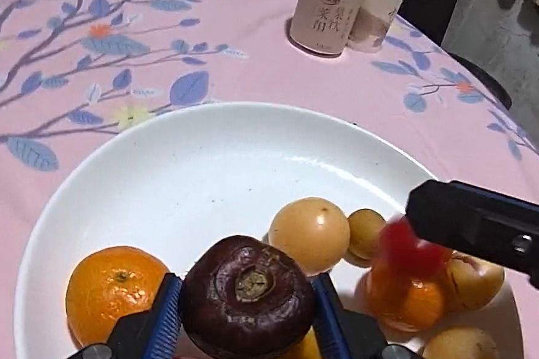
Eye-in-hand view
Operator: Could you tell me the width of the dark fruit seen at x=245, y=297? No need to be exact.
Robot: 0.04 m
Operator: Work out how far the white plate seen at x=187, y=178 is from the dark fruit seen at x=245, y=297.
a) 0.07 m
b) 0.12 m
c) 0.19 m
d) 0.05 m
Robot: b
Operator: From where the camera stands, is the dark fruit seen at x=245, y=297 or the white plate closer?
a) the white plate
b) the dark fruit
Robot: b
